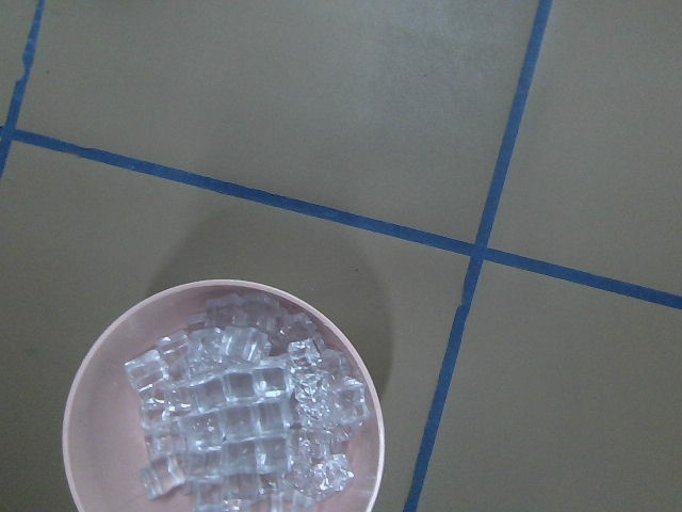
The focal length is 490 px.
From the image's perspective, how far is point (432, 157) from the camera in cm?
39.5

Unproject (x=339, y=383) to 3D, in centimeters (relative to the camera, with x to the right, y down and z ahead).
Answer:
(-0.2, 9.0, 34.3)

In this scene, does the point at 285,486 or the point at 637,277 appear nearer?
the point at 285,486

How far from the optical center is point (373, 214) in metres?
0.397

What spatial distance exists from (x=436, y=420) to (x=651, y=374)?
0.171 metres

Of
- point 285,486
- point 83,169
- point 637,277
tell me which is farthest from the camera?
point 83,169

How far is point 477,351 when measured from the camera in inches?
15.40

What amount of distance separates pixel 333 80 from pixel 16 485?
427mm

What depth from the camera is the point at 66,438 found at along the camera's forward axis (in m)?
0.308

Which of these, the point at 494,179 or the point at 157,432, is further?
the point at 494,179

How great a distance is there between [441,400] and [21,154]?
0.403m

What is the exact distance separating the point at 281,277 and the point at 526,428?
0.748 ft

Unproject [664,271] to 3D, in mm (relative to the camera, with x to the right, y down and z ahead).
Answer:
(252, 13, 384)

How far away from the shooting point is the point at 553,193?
39.0cm

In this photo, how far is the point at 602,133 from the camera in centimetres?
38.8

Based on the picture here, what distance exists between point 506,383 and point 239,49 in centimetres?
34.6

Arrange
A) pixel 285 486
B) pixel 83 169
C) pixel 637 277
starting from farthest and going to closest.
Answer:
1. pixel 83 169
2. pixel 637 277
3. pixel 285 486

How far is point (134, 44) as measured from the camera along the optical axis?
410 millimetres

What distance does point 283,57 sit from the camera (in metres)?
0.403

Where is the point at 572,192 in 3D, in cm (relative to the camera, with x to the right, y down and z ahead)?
(18.2, -4.9, 38.9)

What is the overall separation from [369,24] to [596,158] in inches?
8.28

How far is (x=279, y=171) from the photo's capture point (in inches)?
15.82

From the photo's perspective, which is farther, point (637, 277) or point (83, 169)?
point (83, 169)
